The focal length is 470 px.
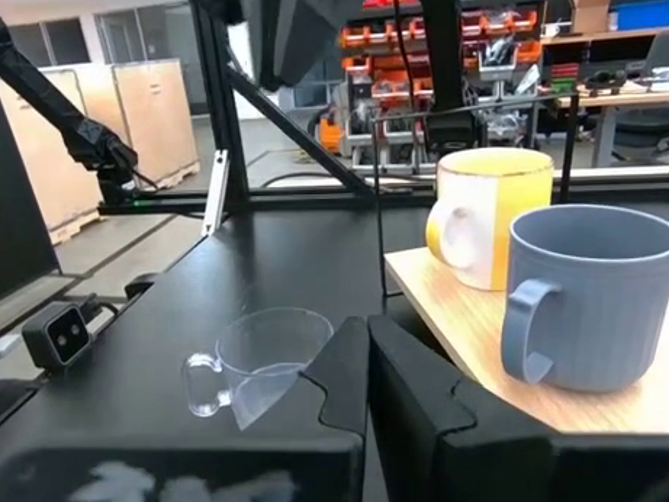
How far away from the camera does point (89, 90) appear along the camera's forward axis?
317.0cm

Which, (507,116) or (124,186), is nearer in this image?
(124,186)

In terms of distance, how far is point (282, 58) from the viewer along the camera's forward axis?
20.8cm

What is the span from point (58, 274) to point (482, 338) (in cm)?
291.5

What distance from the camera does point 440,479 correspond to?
0.058m

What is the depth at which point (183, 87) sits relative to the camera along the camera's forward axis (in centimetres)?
366.3

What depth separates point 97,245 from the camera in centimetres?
307.6

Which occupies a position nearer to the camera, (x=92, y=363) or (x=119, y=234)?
(x=92, y=363)

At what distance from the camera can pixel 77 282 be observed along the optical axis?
257.3 centimetres

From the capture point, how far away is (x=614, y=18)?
341.6cm

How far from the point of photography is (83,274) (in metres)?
2.651

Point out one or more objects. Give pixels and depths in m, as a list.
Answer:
- blue-grey mug (592, 295): 0.240 m
- orange mug (489, 209): 0.353 m

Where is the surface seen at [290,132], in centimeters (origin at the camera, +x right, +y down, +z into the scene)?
(-7.1, -19.0, 74.7)

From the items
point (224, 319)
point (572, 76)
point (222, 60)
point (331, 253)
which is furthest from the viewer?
point (572, 76)

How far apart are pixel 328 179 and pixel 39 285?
241.2cm

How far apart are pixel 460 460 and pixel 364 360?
0.096 ft

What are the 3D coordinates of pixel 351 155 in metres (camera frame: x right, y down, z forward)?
(0.087, -0.492, 2.423)

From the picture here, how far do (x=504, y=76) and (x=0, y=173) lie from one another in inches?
101.19
